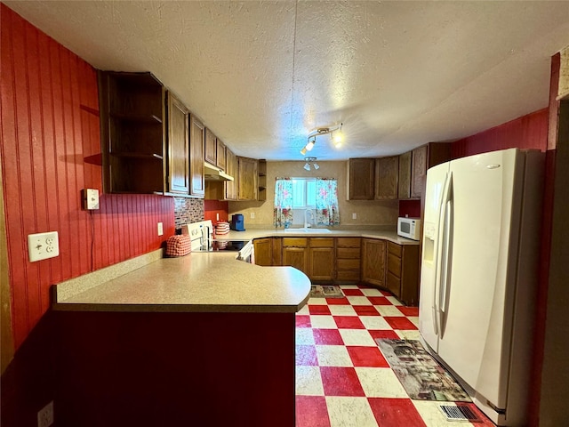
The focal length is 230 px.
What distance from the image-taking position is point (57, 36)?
1038 millimetres

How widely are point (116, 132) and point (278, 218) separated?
3014mm

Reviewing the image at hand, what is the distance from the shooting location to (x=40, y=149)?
1023 mm

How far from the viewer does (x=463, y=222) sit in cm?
160

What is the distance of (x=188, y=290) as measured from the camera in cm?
124

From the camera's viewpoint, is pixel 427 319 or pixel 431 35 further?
pixel 427 319

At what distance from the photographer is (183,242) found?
2.07 metres

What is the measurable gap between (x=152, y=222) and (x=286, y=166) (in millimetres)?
2732

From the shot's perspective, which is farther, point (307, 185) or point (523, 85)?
point (307, 185)

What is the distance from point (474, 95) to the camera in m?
1.58

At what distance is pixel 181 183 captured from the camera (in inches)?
67.6

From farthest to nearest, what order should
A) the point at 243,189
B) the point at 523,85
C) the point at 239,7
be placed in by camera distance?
the point at 243,189 > the point at 523,85 > the point at 239,7

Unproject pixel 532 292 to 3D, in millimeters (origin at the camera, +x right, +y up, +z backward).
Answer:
(1446, -458, -1338)

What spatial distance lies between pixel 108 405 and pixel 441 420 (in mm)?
1916

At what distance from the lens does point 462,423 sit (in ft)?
4.61

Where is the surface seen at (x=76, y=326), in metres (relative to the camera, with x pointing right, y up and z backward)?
(-1.04, -0.57, -1.15)

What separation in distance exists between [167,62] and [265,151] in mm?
2154

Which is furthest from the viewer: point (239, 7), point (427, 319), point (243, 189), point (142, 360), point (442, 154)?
point (243, 189)

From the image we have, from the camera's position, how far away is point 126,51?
1.13 metres

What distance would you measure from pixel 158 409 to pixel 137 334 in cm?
41

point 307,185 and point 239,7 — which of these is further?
point 307,185

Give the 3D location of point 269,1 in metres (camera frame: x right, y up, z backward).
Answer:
(-0.05, 0.78, -0.85)

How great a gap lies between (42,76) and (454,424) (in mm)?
2864
